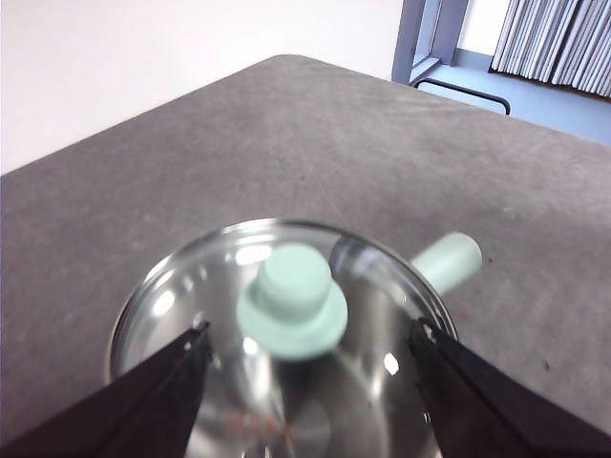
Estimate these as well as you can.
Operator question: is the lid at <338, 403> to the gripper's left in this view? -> Nope
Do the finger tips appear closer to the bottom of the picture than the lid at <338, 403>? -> Nope
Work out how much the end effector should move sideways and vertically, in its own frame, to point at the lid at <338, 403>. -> 1.3 centimeters right; 9.5 centimeters down
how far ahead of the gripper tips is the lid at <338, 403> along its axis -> Roughly 7.8 centimeters
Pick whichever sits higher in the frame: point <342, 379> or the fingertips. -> The fingertips
